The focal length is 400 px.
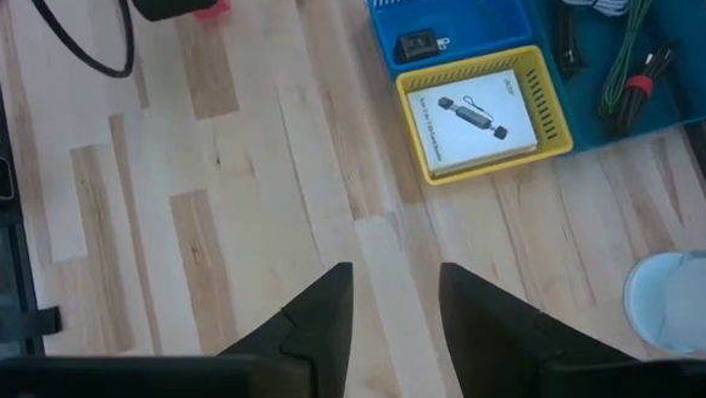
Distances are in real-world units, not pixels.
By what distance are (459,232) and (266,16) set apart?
32.1cm

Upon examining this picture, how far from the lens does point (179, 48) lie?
0.437 m

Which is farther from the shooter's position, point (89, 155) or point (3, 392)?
point (89, 155)

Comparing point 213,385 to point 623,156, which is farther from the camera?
point 623,156

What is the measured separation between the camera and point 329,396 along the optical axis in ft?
0.229

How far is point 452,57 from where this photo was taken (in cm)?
38.9

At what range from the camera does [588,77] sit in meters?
0.451

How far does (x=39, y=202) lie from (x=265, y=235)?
9.05 inches

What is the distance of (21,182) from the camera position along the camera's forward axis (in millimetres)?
403

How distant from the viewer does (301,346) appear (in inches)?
2.39

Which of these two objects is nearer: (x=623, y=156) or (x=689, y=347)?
(x=689, y=347)

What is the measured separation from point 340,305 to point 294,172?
0.350 meters

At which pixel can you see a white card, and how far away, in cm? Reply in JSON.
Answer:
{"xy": [479, 114], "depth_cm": 40.0}

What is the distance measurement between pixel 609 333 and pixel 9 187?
2.061 ft

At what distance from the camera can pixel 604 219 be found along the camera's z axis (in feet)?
1.408

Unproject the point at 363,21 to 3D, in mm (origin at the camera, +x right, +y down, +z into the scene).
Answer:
(13, -203, 455)

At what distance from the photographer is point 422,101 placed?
40.3cm

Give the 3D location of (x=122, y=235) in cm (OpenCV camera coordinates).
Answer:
(-23.3, 3.7, 39.9)
